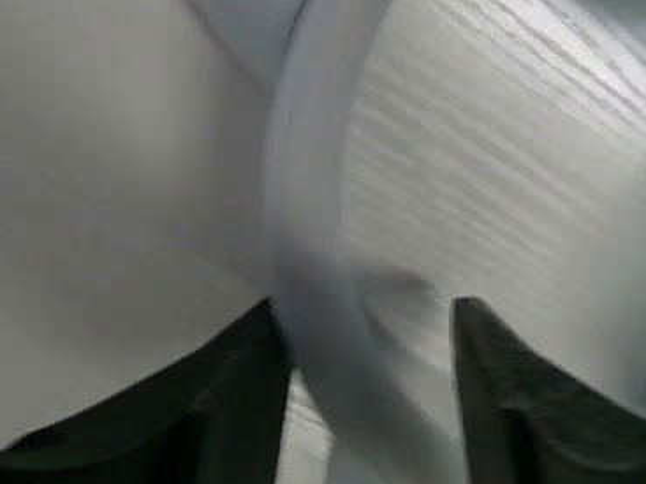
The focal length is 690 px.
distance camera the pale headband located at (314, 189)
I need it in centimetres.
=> 13.6 cm
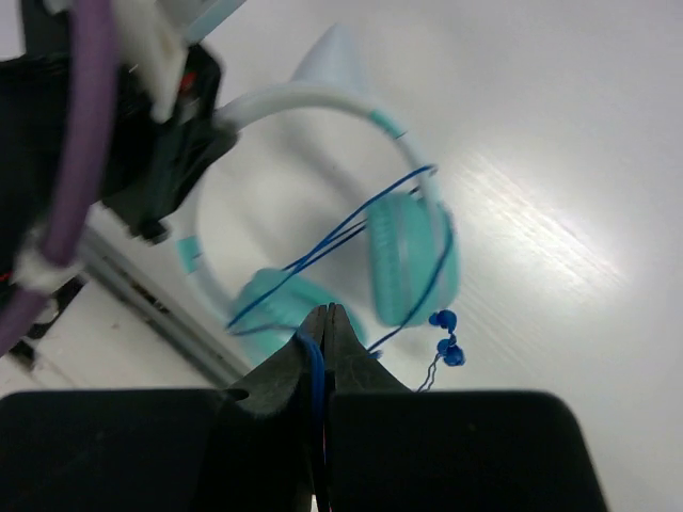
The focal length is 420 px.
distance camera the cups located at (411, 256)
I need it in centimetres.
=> 24.4 cm
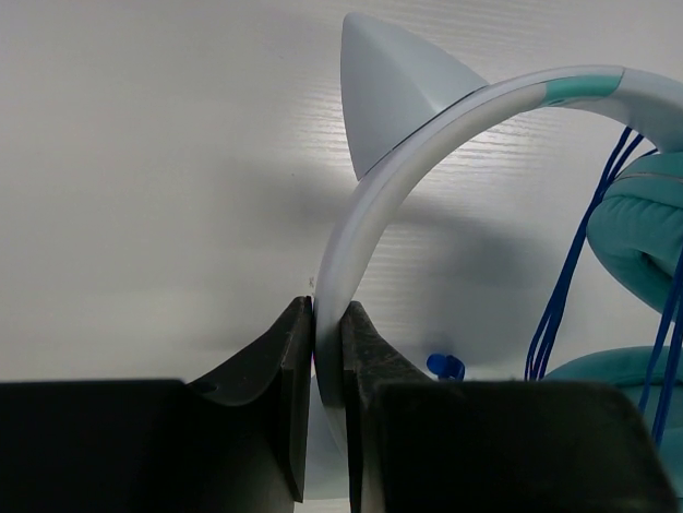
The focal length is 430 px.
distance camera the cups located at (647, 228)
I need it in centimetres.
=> 13.7 cm
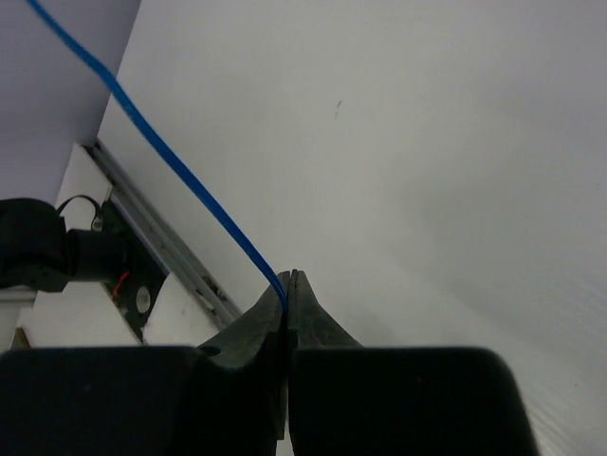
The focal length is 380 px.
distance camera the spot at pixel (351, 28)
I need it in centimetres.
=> 27.5 cm
